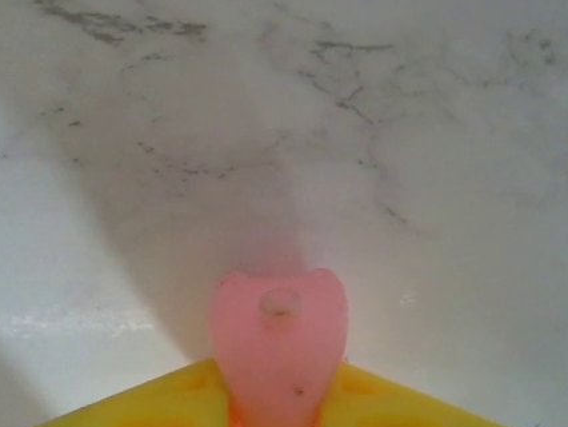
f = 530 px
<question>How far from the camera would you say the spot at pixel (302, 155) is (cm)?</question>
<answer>Estimated at 9.5 centimetres.</answer>
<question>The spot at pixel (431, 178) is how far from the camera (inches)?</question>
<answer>3.8 inches or so.</answer>
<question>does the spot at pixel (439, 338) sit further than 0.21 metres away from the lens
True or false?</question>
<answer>false</answer>
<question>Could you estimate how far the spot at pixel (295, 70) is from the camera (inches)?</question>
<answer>Depth: 3.6 inches.</answer>
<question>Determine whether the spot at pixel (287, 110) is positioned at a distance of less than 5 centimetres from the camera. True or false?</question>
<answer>false</answer>
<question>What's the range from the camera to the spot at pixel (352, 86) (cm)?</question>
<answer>The camera is 9.2 centimetres from the spot at pixel (352, 86).</answer>
